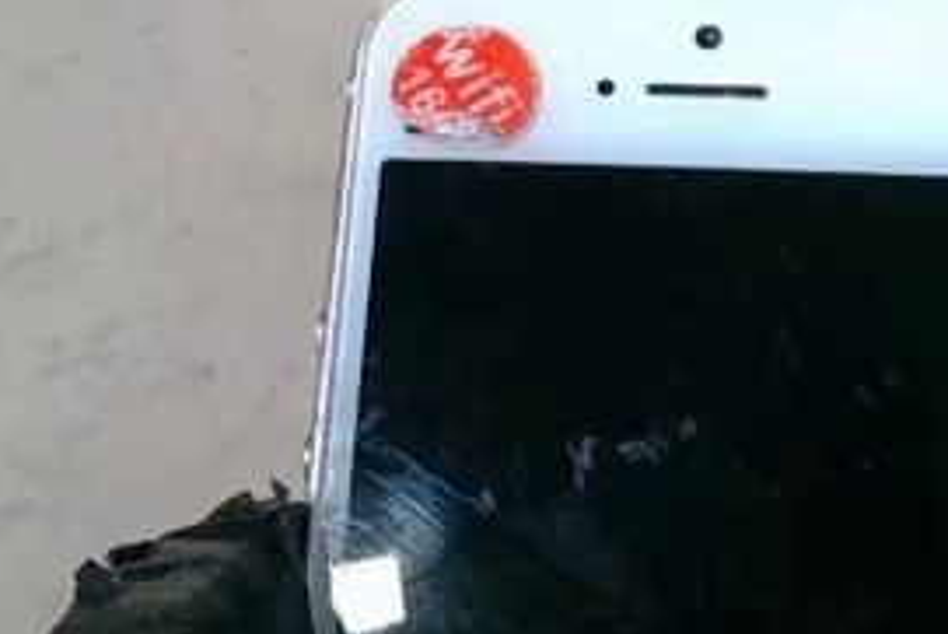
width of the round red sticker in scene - 0.011 m
